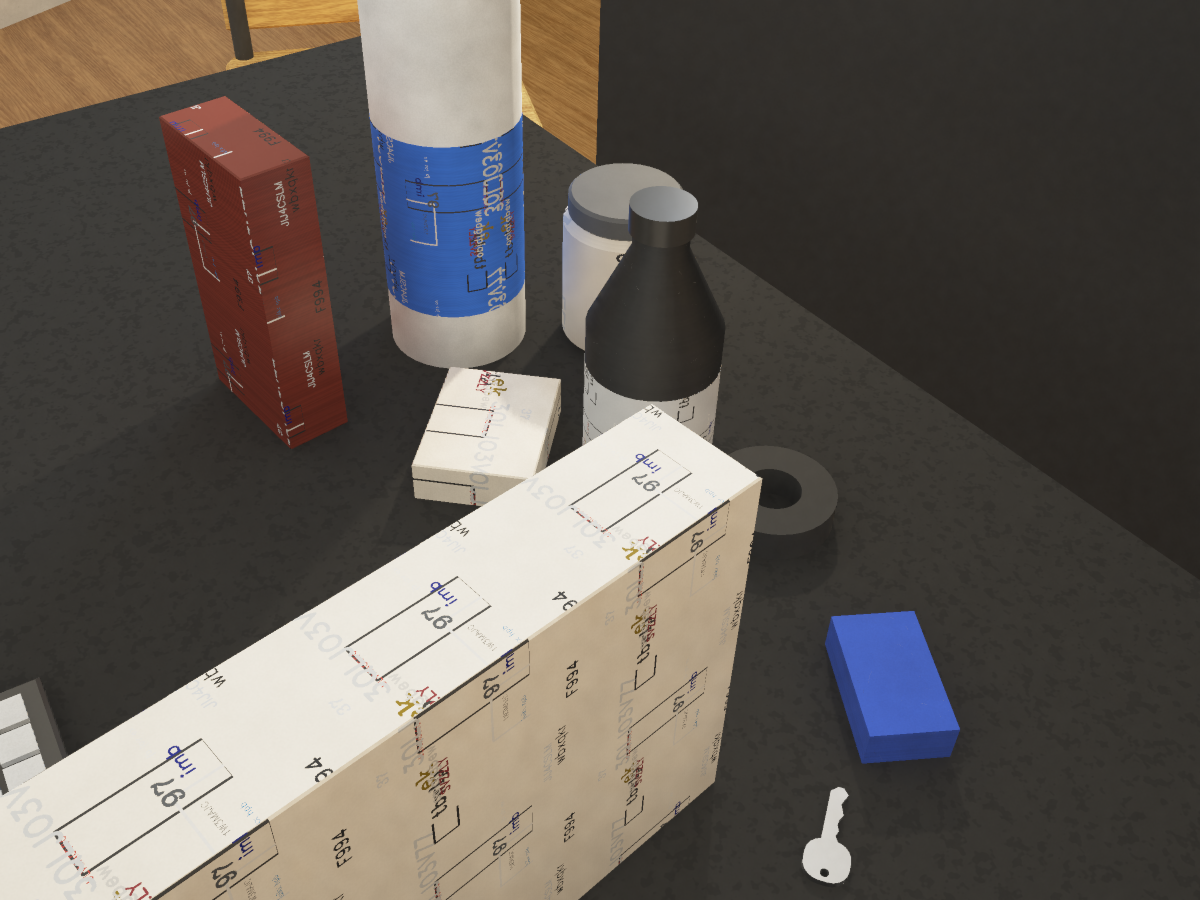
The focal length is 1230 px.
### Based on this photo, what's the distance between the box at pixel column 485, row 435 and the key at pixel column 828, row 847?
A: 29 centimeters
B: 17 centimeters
A: 29 centimeters

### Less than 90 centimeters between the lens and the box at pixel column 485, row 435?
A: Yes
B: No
A: Yes

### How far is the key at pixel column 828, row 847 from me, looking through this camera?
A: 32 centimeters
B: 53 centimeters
B: 53 centimeters

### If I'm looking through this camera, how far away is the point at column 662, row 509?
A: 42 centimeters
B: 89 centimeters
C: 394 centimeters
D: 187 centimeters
A: 42 centimeters

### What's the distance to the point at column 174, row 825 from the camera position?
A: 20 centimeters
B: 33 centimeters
B: 33 centimeters

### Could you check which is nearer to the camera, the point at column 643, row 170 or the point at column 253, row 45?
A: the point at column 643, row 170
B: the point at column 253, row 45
A: the point at column 643, row 170

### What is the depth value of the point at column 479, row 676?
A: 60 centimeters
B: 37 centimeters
B: 37 centimeters

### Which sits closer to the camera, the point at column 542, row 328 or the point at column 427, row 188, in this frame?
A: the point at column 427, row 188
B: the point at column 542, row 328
A: the point at column 427, row 188

